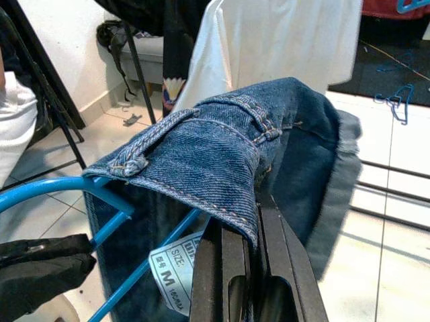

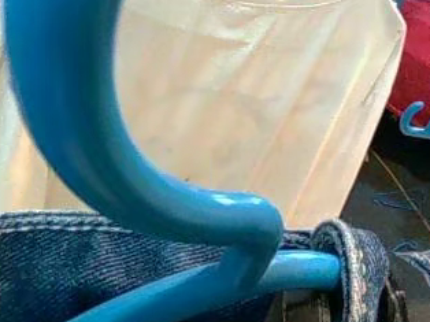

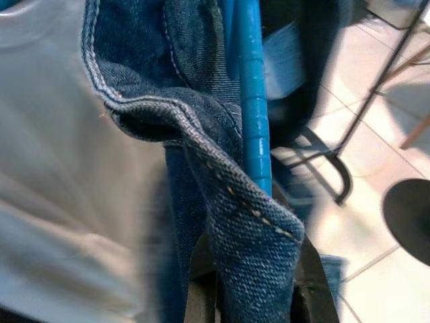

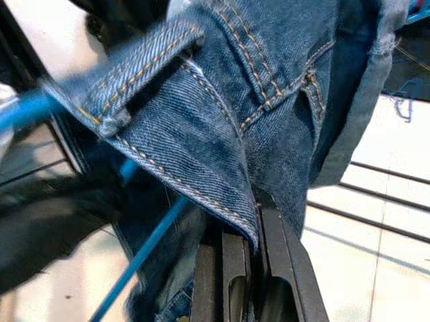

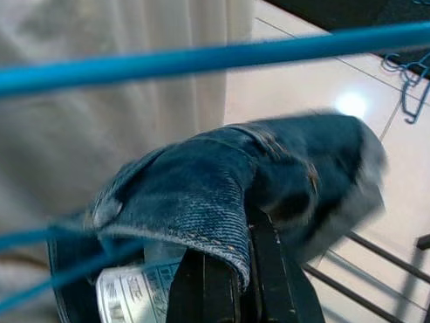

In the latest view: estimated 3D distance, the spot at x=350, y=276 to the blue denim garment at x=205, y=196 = 76cm
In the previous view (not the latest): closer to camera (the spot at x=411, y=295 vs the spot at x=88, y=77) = the spot at x=88, y=77
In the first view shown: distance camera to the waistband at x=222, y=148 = 9cm
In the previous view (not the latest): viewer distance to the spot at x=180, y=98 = 8cm
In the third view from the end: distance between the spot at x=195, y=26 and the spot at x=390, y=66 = 58cm
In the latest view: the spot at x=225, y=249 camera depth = 7cm
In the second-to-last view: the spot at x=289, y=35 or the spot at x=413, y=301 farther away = the spot at x=413, y=301
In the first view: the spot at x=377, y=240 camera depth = 85cm
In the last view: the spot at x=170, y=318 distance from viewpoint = 7cm
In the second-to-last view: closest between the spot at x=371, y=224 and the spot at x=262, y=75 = the spot at x=262, y=75
